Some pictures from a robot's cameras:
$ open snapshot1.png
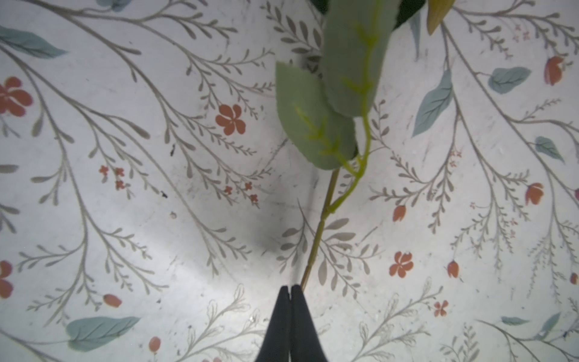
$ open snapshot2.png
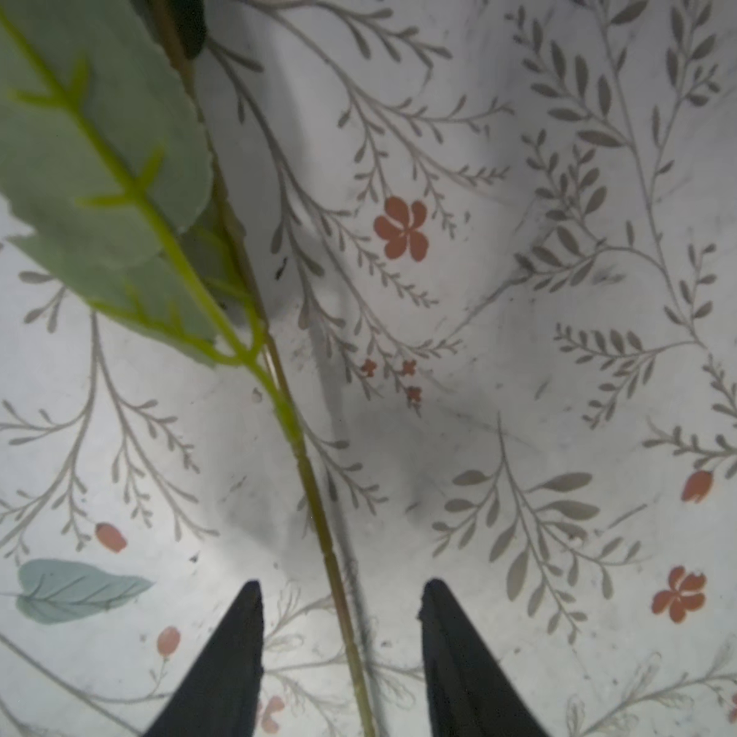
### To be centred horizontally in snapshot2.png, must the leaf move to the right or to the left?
right

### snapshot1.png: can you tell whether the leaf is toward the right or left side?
left

